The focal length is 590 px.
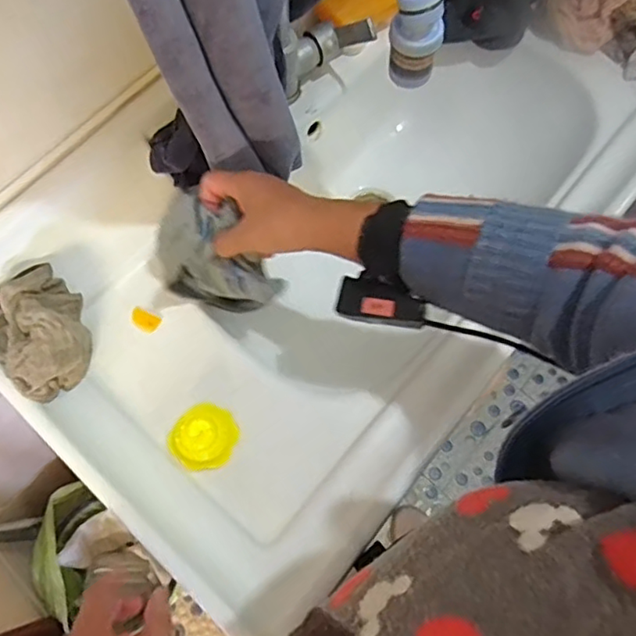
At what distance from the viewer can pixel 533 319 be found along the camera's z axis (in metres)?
0.381

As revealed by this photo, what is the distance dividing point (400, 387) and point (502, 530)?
359mm

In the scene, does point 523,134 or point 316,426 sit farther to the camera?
point 523,134

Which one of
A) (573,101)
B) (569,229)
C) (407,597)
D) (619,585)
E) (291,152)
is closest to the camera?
(619,585)

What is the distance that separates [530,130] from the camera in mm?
793

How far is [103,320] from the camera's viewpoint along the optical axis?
0.627 metres

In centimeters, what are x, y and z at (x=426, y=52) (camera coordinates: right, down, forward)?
(9.0, -22.1, 47.9)

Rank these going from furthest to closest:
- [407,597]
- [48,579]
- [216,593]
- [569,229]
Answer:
[48,579], [216,593], [569,229], [407,597]

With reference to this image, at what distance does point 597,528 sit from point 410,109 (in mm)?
691

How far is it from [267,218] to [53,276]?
0.888ft

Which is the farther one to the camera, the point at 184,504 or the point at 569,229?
the point at 184,504

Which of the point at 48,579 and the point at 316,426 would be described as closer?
the point at 316,426

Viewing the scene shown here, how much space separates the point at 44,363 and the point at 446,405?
378 millimetres

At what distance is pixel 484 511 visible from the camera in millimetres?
261

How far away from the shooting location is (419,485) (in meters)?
1.316

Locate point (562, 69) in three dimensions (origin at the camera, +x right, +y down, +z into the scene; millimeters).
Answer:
(316, -320, 743)

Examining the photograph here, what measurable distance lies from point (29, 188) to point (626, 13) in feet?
2.328

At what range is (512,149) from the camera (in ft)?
2.659

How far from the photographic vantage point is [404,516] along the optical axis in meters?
1.271

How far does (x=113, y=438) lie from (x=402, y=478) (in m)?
0.276

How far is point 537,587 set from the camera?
20.3 centimetres

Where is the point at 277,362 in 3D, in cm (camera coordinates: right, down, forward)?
(-4.5, 4.8, 66.2)

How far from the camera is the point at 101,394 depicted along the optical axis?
23.79 inches
